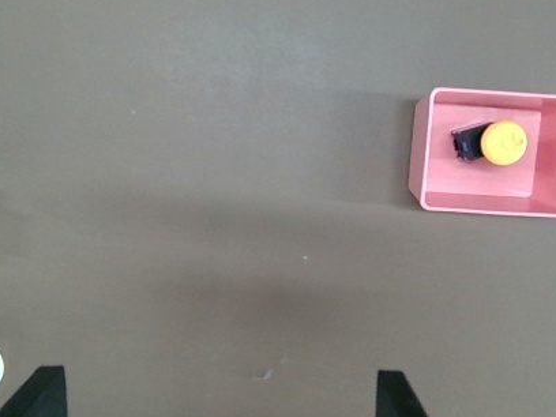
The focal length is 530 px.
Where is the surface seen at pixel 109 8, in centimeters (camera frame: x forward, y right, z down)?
(50.9, -16.7, -19.8)

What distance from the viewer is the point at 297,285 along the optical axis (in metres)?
0.558

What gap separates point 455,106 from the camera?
532 millimetres

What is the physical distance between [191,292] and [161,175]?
0.417 feet

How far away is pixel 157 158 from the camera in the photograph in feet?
1.750

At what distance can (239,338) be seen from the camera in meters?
0.565

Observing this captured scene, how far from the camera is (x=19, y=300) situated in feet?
1.810

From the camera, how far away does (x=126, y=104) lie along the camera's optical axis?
524mm

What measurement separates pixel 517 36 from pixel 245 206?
0.321 meters

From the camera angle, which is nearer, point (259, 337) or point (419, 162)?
point (419, 162)

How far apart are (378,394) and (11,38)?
0.517 metres

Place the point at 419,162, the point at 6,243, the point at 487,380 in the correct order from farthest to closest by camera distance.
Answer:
the point at 487,380 → the point at 6,243 → the point at 419,162

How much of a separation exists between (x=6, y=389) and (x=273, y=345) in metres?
0.295

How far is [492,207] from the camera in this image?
19.40 inches

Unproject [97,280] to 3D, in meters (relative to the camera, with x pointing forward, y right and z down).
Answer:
(0.551, -0.190, 0.075)

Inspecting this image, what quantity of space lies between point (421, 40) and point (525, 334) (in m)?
0.330

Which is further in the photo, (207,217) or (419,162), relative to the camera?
(207,217)

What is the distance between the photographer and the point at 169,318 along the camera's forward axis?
55.9 cm

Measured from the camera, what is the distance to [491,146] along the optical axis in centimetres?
45.8

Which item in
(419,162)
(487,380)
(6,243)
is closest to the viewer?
(419,162)

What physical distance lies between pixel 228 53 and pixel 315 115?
0.349 ft

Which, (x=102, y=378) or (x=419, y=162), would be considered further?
(x=102, y=378)

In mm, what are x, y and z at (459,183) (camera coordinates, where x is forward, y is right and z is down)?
(545, 186, -26)
